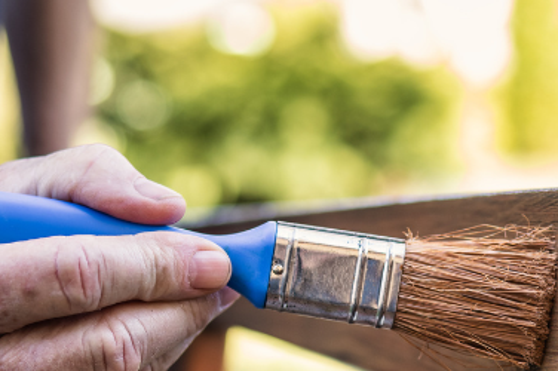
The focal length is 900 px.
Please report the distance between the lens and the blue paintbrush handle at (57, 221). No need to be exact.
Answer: About 11 in.
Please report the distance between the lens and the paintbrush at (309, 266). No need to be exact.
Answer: About 12 in.
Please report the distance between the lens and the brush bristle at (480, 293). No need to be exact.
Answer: About 12 in.
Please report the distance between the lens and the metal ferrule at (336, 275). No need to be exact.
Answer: About 11 in.
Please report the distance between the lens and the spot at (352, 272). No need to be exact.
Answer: About 11 in.
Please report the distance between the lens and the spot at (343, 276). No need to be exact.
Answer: About 11 in.
